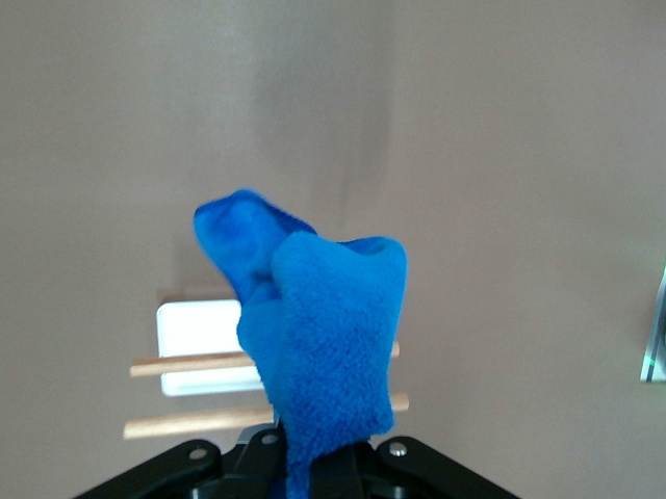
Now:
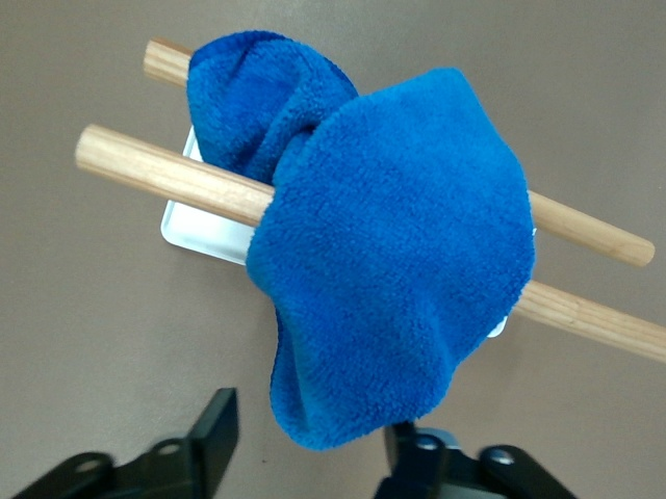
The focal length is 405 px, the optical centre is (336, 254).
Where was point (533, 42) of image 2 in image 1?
[335, 205]
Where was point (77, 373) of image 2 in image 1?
hidden
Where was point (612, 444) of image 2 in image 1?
[463, 406]
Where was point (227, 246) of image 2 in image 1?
[200, 385]
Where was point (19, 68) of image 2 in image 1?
[58, 336]
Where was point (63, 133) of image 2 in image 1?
[93, 359]
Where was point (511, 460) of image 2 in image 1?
on the gripper
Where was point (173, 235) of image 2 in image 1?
[170, 390]
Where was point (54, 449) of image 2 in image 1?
out of view
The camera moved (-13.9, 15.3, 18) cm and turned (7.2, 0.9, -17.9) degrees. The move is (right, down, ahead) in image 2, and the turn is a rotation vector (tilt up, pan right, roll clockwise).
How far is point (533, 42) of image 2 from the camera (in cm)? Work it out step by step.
Same point in image 1: (335, 205)
Lens distortion: small
Corrected for the turn = (335, 205) rotated by (-7.2, -0.9, 17.9) degrees = (336, 256)
Shift in y = 256 − 42 = 214 px
Pixels from centre = 256 − 254 = 2 px
Depth = (focal length × move down − pixels from centre × move ahead) ÷ shift = (405 × 15.3 − 2 × 18) ÷ 214 = (6196.5 − 36) ÷ 214 = 6160.5 ÷ 214 = 28.8 cm
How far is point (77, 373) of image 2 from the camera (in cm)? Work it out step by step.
Same point in image 1: hidden, so can't triangulate
Estimated depth ≈ 25.0 cm
